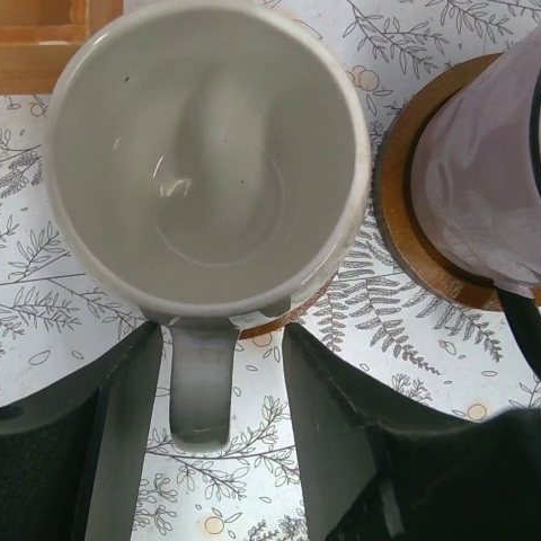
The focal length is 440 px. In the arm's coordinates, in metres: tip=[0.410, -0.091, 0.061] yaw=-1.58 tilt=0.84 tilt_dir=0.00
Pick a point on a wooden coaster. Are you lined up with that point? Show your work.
Wooden coaster: at (407, 242)
Going straight down, the gripper lands at: (220, 331)
Offset right in the picture ≈ 0.079 m
Offset up in the picture ≈ 0.032 m
Picture right, in the arm's axes = (cos(yaw), sin(yaw)) = (cos(-1.58), sin(-1.58)) = (-0.009, -1.000)
Picture up, in the arm's axes = (-sin(yaw), cos(yaw)) = (1.000, -0.009)
Move = offset right × picture right + offset up × picture up = 0.079 × (-0.009, -1.000) + 0.032 × (1.000, -0.009) = (0.031, -0.079) m
Goal = tip + move = (0.410, -0.091) + (0.031, -0.079) = (0.441, -0.170) m
Length of the move = √(0.031² + (-0.079)²) = 0.085 m
Lined up (within 0.02 m)? 0.085 ≥ 0.02, so no
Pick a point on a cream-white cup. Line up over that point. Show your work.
Cream-white cup: at (207, 154)
Going straight down, the gripper lands at: (220, 331)
Offset right in the picture ≈ -0.006 m
Offset up in the picture ≈ 0.061 m
Picture right, in the arm's axes = (cos(yaw), sin(yaw)) = (cos(-1.58), sin(-1.58)) = (-0.009, -1.000)
Picture up, in the arm's axes = (-sin(yaw), cos(yaw)) = (1.000, -0.009)
Move = offset right × picture right + offset up × picture up = -0.006 × (-0.009, -1.000) + 0.061 × (1.000, -0.009) = (0.061, 0.005) m
Goal = tip + move = (0.410, -0.091) + (0.061, 0.005) = (0.471, -0.086) m
Length of the move = √(0.061² + 0.005²) = 0.061 m
Already lined up (within 0.02 m)? 0.061 ≥ 0.02, so no
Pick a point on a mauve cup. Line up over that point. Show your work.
Mauve cup: at (500, 168)
Going straight down, the gripper lands at: (220, 331)
Offset right in the picture ≈ 0.076 m
Offset up in the picture ≈ 0.049 m
Picture right, in the arm's axes = (cos(yaw), sin(yaw)) = (cos(-1.58), sin(-1.58)) = (-0.009, -1.000)
Picture up, in the arm's axes = (-sin(yaw), cos(yaw)) = (1.000, -0.009)
Move = offset right × picture right + offset up × picture up = 0.076 × (-0.009, -1.000) + 0.049 × (1.000, -0.009) = (0.048, -0.076) m
Goal = tip + move = (0.410, -0.091) + (0.048, -0.076) = (0.458, -0.167) m
Length of the move = √(0.048² + (-0.076)²) = 0.090 m
Already lined up (within 0.02 m)? 0.090 ≥ 0.02, so no
